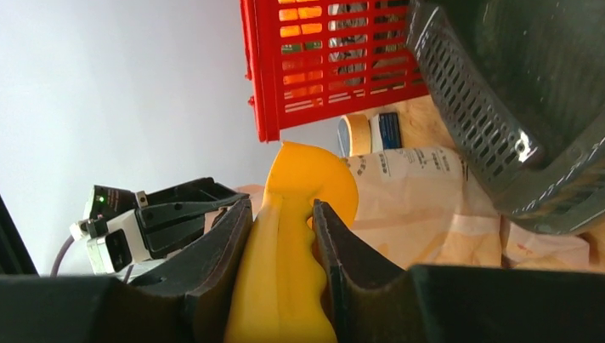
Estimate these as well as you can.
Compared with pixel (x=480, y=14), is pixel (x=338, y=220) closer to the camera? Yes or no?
yes
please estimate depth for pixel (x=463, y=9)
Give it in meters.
0.353
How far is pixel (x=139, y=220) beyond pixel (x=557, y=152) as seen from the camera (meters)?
0.167
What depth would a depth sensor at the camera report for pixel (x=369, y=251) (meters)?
0.090
